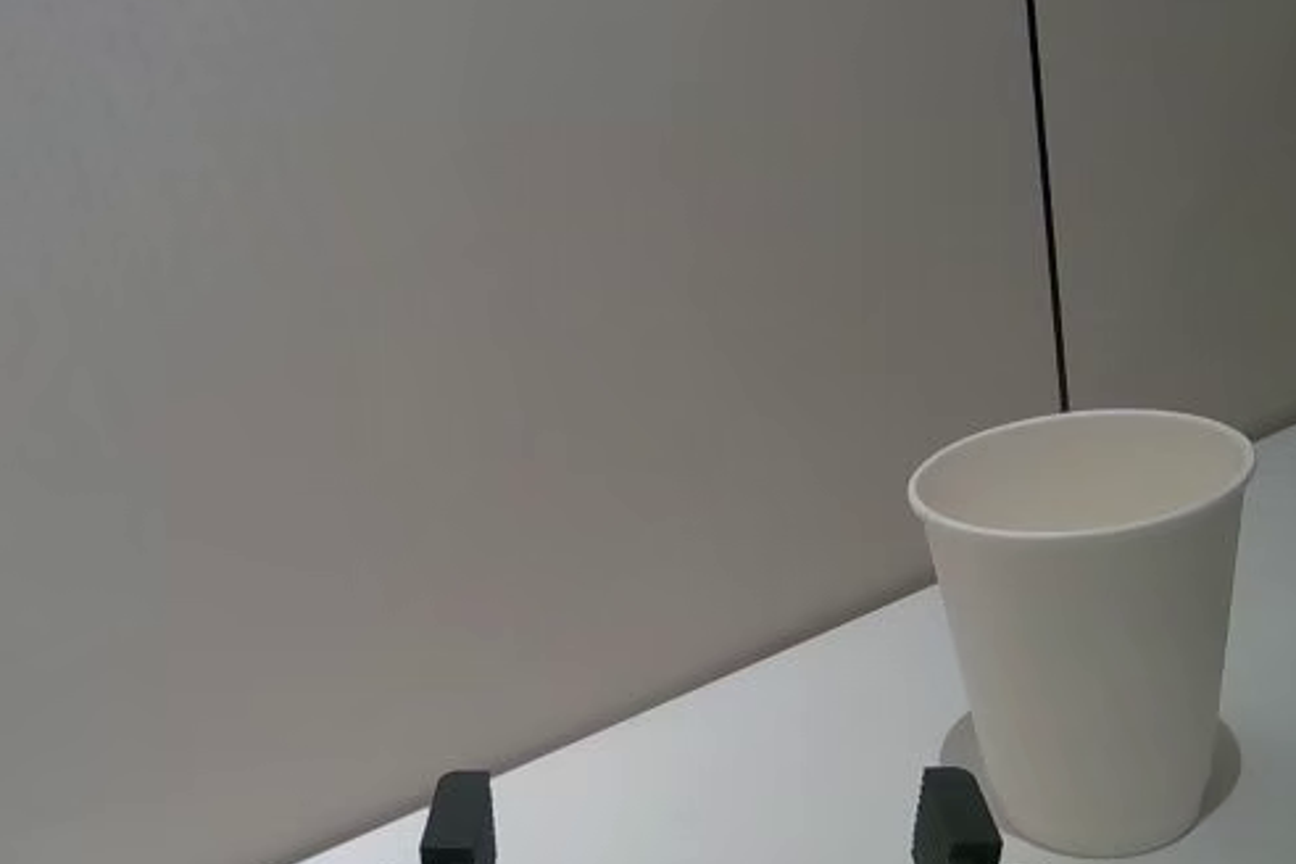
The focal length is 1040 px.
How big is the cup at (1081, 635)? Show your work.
Real size: about 13.3 cm
Edge pixels: (1081, 412), (1081, 854)
Size in the image = 854 - 412 = 442 px
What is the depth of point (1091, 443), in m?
0.32
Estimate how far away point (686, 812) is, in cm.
37.2
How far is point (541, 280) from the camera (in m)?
0.37
